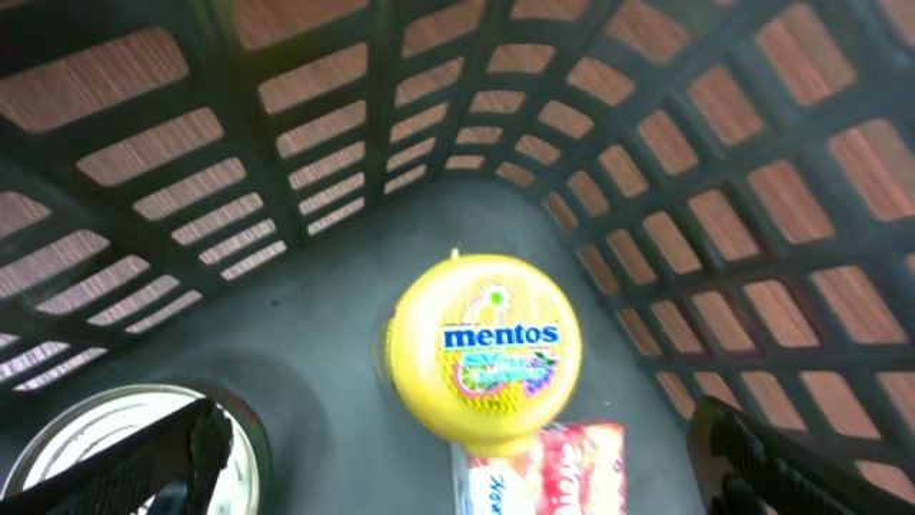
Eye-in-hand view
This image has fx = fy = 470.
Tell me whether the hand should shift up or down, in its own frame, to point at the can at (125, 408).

down

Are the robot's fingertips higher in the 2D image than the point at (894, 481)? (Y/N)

Y

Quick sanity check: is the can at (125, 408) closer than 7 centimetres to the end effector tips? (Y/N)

N

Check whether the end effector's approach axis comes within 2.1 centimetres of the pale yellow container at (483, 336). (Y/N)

Y

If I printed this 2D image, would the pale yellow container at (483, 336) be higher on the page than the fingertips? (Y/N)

Y

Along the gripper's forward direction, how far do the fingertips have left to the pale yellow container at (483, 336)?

about 3.4 centimetres

